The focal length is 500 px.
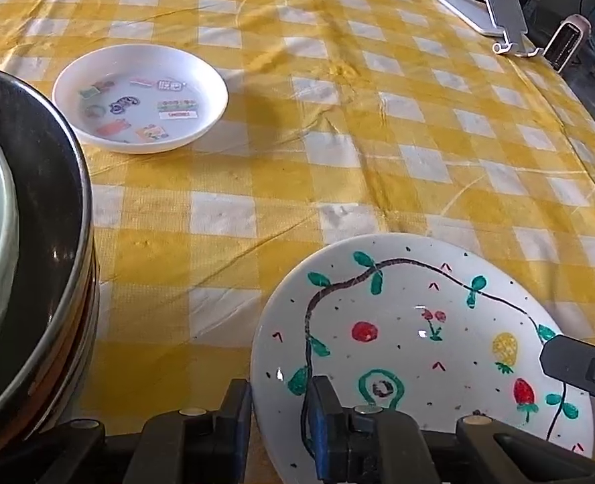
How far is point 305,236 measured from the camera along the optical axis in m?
0.241

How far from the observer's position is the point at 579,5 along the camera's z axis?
1.892 meters

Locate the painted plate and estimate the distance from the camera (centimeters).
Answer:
(417, 340), 19.8 centimeters

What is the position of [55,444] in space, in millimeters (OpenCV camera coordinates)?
(-45, 37, 80)

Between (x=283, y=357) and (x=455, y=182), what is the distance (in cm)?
18.3

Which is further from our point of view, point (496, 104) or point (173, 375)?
point (496, 104)

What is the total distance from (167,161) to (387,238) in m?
0.117

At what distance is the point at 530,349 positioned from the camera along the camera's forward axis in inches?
7.85

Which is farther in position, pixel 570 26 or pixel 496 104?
pixel 570 26

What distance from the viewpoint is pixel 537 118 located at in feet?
1.308

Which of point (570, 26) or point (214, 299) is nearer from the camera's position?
point (214, 299)

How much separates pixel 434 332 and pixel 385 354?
0.026 m

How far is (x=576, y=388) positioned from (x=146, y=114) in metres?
0.251

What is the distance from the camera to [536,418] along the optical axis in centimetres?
18.1

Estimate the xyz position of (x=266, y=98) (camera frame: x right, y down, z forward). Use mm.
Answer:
(-19, -90, 304)

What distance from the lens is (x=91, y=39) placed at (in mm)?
303

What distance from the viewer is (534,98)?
16.66 inches

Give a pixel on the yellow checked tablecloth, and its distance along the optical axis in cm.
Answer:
[350, 45], 37.8 cm

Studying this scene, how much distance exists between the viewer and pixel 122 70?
281mm

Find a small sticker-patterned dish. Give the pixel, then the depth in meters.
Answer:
(141, 98), 0.270 meters
